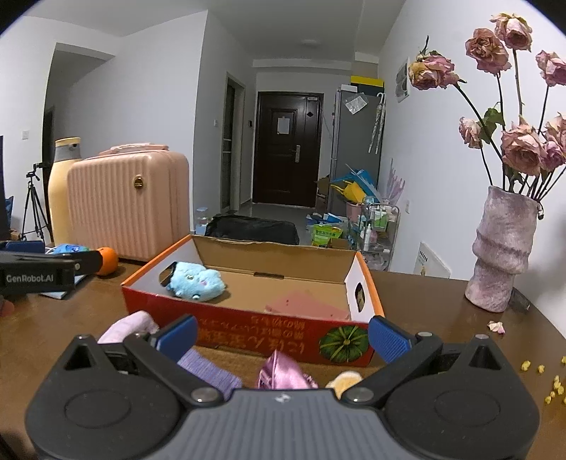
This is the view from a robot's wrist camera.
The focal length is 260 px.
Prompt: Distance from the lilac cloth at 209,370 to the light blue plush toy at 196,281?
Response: 7.3 in.

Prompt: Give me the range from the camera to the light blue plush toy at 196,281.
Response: 15.6 in.

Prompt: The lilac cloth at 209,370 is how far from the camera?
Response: 9.3 in.

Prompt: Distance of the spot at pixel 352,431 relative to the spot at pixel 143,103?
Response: 131.7 in.

